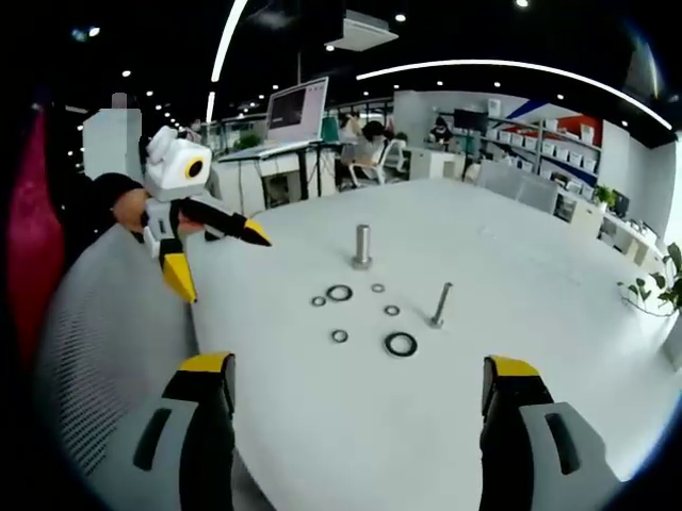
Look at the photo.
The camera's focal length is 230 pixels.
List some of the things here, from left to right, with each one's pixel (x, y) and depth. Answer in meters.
1. black rubber ring: [338, 335]; 0.231 m
2. white office chair: [361, 175]; 2.391 m
3. silver metal bolt: [362, 261]; 0.337 m
4. silver metal bolt: [436, 322]; 0.239 m
5. black monitor: [463, 118]; 2.776 m

